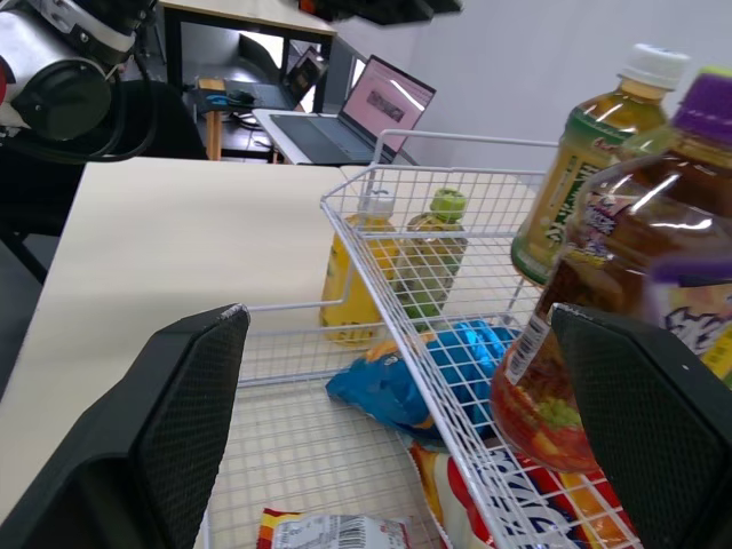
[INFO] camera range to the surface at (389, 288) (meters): 0.268
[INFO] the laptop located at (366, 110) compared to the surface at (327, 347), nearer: surface at (327, 347)
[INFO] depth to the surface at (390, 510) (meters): 0.301
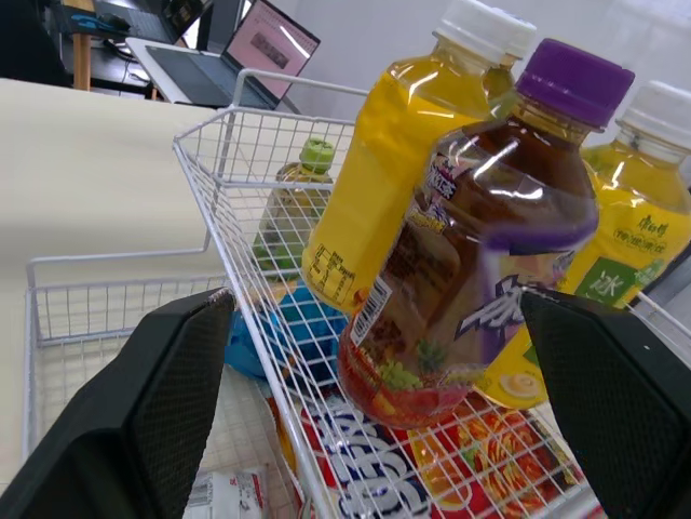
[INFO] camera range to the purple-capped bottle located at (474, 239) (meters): 0.129
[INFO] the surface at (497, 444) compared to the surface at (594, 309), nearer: surface at (594, 309)
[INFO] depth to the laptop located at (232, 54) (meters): 1.212
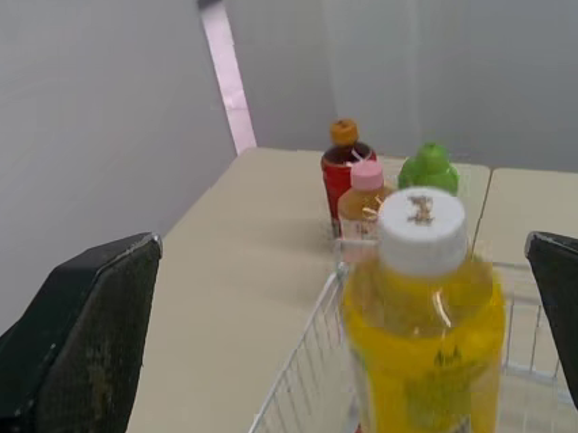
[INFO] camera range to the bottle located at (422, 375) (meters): 0.179
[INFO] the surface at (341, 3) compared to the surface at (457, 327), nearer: surface at (457, 327)
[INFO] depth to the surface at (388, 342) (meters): 0.181
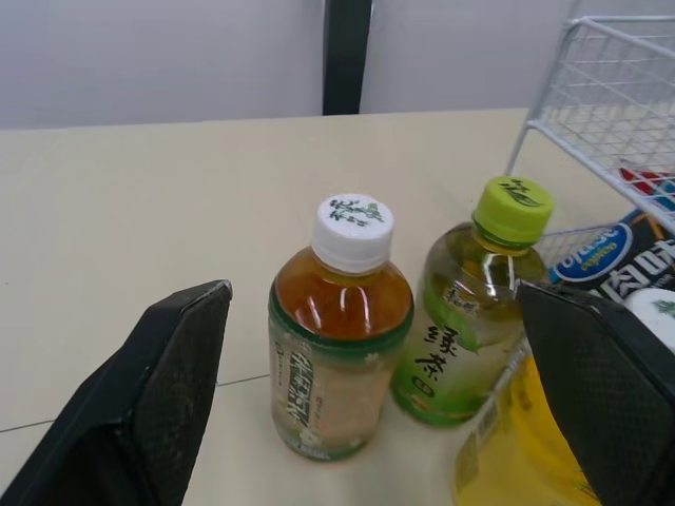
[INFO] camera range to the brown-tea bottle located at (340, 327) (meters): 0.164
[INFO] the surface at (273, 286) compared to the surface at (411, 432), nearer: surface at (273, 286)
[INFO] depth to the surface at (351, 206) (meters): 0.161
